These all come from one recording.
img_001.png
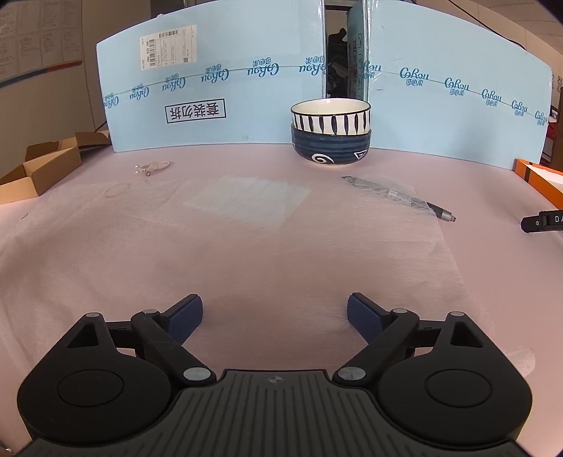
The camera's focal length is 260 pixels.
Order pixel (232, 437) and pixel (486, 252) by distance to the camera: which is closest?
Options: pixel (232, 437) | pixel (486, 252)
pixel (232, 437)
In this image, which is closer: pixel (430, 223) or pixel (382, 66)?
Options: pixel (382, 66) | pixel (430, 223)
pixel (430, 223)
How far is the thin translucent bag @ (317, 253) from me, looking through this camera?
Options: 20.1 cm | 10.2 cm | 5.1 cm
20.1 cm
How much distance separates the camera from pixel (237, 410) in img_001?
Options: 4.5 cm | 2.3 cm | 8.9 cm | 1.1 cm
4.5 cm
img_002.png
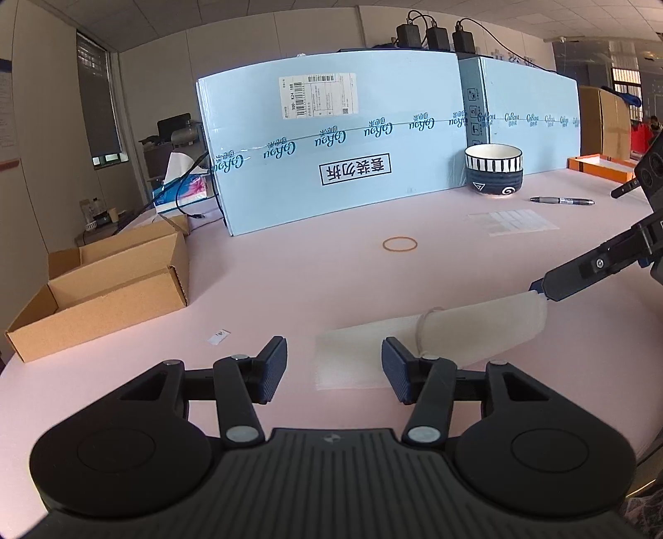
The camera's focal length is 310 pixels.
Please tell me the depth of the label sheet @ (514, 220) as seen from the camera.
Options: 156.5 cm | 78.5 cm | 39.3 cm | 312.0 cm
39.3 cm
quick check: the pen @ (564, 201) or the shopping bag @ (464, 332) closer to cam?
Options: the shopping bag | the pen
the shopping bag
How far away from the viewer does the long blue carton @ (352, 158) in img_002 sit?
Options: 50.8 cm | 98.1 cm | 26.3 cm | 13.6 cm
50.8 cm
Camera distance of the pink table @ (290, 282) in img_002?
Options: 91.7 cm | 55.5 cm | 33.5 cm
33.5 cm
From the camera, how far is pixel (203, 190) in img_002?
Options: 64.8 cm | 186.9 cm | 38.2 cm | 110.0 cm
64.8 cm
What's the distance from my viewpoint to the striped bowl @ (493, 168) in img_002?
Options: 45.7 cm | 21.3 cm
45.7 cm
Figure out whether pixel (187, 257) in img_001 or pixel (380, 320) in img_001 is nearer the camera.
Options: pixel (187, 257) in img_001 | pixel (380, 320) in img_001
pixel (380, 320) in img_001
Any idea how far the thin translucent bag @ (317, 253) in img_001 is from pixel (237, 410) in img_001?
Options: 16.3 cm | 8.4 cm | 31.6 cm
16.3 cm
